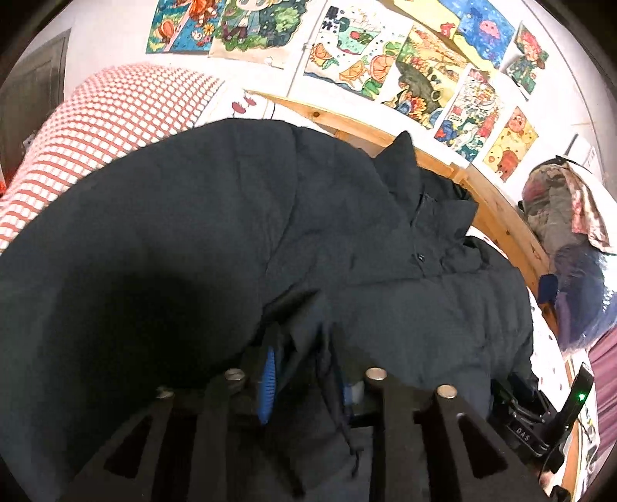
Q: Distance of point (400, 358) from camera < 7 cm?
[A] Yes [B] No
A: [B]
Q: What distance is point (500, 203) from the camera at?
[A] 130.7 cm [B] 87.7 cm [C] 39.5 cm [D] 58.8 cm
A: [D]
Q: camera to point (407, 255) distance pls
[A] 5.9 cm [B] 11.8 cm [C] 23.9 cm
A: [C]
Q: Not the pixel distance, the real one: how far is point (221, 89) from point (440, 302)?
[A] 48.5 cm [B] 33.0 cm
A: [B]
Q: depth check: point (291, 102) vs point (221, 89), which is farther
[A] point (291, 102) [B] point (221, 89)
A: [A]
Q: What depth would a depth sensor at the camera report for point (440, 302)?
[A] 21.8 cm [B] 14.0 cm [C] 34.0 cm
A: [A]
